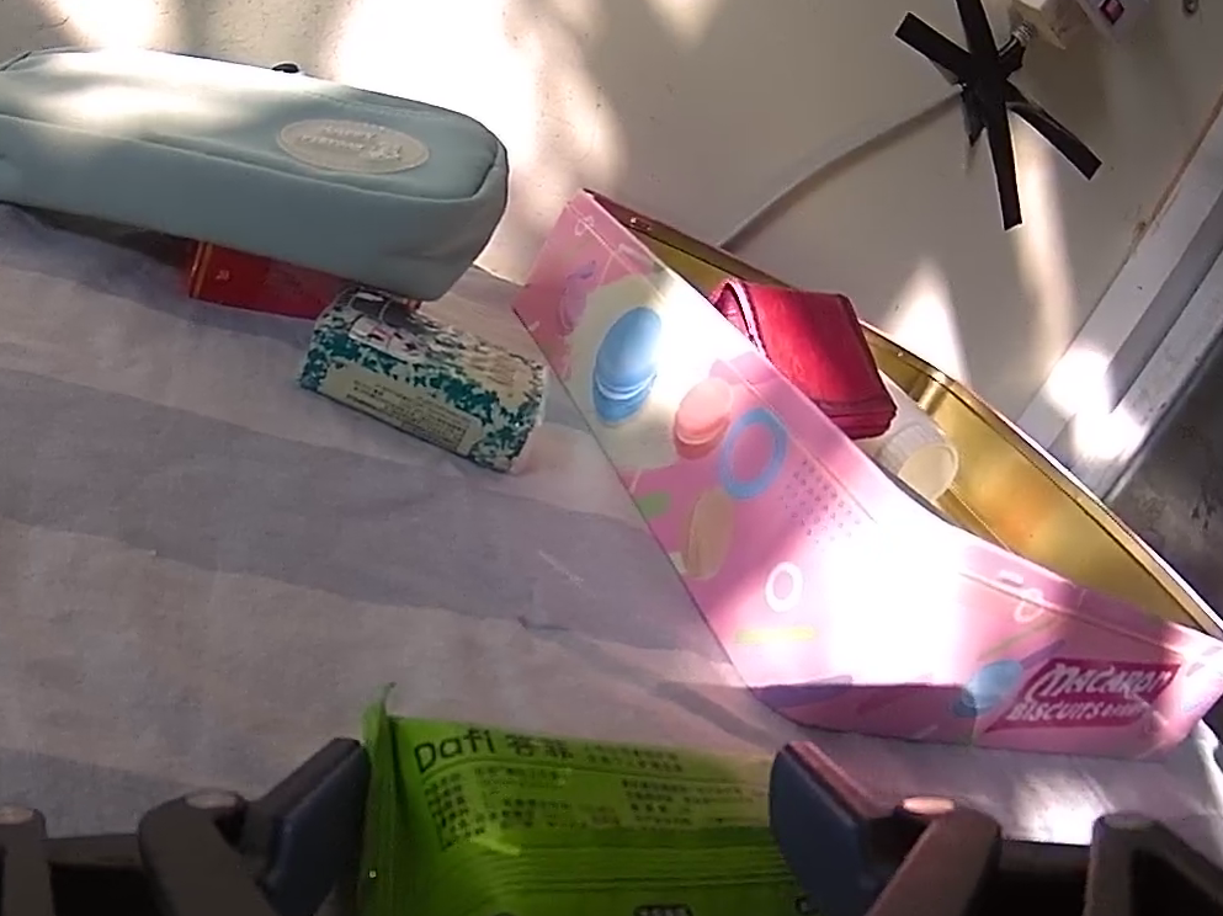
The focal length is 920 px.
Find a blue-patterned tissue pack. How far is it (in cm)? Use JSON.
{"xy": [425, 378], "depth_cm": 27.4}
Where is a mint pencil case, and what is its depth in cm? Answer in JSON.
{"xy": [222, 163], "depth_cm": 27.3}
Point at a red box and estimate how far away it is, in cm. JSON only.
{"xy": [253, 280], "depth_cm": 29.9}
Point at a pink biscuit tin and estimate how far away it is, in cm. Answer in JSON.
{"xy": [838, 544], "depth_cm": 23.9}
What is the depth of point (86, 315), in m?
0.24
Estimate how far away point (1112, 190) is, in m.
0.60
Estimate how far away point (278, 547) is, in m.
0.21
